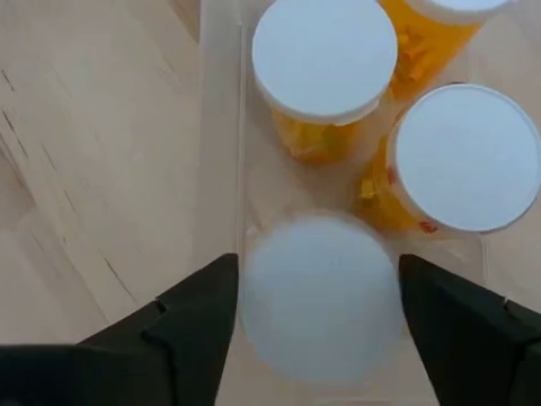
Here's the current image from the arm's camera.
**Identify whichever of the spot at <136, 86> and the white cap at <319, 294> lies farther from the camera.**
the spot at <136, 86>

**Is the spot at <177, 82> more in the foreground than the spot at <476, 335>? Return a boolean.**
false

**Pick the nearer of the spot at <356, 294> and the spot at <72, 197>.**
the spot at <356, 294>

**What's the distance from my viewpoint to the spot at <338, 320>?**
3.6 inches

